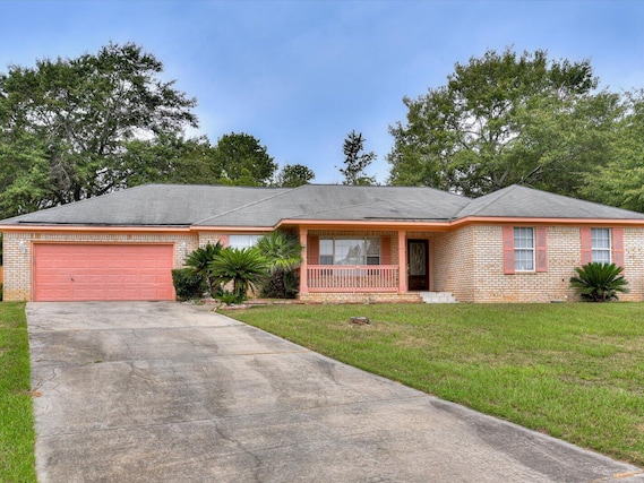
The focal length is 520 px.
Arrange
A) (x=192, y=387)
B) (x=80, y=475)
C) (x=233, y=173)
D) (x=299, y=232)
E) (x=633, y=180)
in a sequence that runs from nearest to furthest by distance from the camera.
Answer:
(x=80, y=475), (x=192, y=387), (x=299, y=232), (x=633, y=180), (x=233, y=173)

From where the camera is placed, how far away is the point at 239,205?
20.5m

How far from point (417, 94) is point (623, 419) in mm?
34471

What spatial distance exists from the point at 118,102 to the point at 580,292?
26103mm

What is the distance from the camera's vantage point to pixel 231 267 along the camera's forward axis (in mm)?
13777

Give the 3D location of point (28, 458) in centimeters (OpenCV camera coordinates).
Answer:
(-215, 160, 383)

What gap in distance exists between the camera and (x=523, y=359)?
747cm

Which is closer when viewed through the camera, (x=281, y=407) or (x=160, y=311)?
(x=281, y=407)

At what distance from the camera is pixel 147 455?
13.1 ft

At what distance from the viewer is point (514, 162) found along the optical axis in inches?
1213

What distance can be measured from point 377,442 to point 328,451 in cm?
45

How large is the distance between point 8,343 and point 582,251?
606 inches

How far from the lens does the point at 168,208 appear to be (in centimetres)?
1918

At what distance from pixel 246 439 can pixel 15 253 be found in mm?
15572

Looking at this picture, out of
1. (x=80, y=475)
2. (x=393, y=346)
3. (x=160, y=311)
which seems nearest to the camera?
(x=80, y=475)

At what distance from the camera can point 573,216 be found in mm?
16034

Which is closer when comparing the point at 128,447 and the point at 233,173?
the point at 128,447

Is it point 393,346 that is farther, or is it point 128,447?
point 393,346

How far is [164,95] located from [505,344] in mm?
28332

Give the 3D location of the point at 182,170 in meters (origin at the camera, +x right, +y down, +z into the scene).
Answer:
(-7.95, -4.07, 29.72)

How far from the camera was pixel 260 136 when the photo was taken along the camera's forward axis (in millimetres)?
46606

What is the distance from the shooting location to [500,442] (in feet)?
14.1

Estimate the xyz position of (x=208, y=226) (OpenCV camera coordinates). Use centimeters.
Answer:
(-376, -49, 1726)
